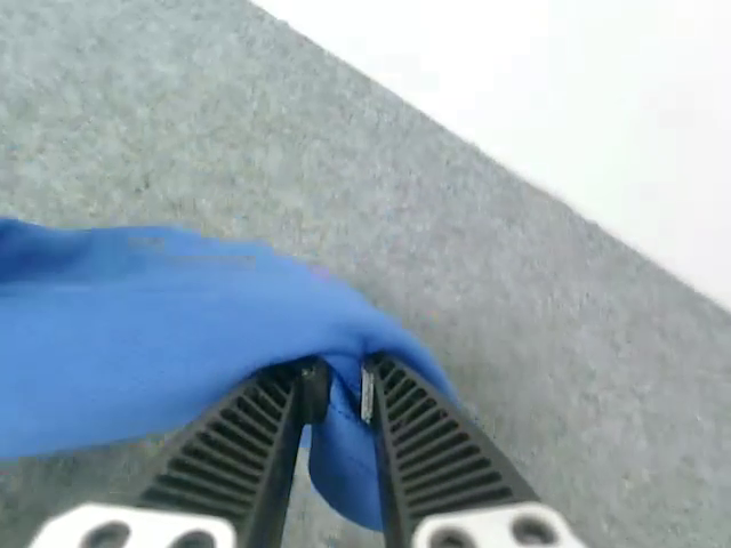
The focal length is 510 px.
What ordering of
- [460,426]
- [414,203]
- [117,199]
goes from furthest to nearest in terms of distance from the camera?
[414,203]
[117,199]
[460,426]

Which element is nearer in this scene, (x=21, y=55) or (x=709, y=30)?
(x=709, y=30)

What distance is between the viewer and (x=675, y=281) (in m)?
0.496

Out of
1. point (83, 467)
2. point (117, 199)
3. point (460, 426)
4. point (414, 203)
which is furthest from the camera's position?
point (414, 203)

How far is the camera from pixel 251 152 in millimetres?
421

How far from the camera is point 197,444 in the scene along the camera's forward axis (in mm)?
91

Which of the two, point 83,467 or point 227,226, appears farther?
point 227,226

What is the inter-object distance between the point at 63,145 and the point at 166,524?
0.389 meters

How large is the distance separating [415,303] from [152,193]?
216mm

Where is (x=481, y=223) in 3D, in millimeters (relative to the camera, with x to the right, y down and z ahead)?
(94, -46, 459)

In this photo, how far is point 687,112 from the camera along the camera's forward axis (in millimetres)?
385

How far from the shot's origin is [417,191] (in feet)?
1.484

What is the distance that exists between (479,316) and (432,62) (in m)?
0.227

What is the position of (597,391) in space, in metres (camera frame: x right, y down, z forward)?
(0.184, 0.096, 0.427)

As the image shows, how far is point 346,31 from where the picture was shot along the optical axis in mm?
466

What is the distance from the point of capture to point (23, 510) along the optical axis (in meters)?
0.296

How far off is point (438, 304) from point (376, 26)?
24.7 cm

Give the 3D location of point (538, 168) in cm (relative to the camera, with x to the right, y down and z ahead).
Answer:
(15.2, -10.0, 48.3)

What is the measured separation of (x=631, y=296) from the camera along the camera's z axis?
0.475 meters

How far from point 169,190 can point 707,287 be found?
0.491 m

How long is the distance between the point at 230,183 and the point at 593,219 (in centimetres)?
33.5

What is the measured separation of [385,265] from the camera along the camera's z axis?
0.417 meters

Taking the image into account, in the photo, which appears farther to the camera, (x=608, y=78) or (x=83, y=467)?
(x=608, y=78)
